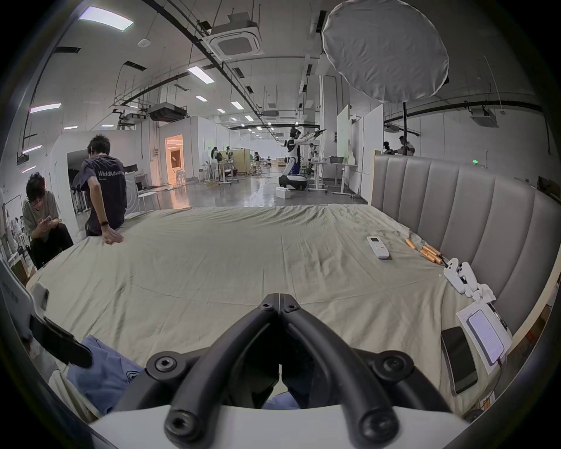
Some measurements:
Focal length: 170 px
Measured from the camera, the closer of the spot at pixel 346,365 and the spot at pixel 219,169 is the spot at pixel 346,365.
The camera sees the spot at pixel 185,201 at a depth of 3.61m.
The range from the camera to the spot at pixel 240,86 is 5.23m.
